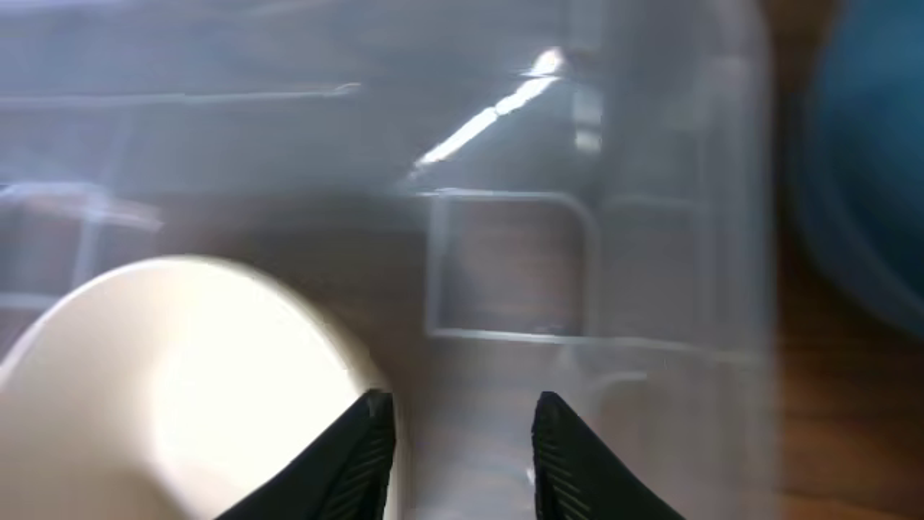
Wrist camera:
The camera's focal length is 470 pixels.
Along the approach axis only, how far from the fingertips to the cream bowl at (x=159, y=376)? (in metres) 0.109 metres
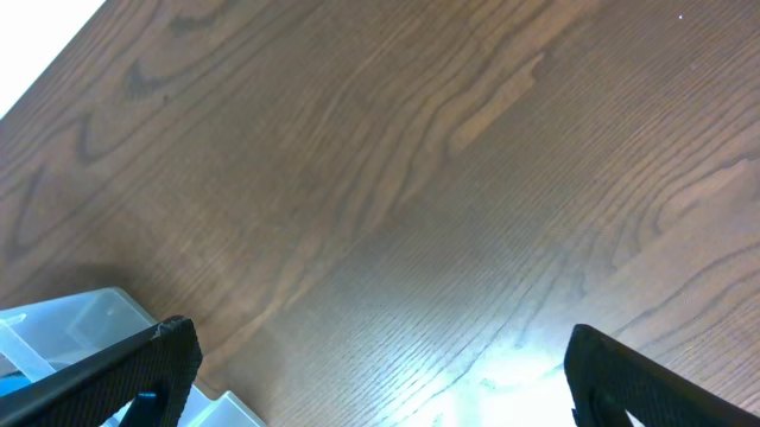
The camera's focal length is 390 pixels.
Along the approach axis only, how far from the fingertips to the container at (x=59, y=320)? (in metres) 0.177 metres
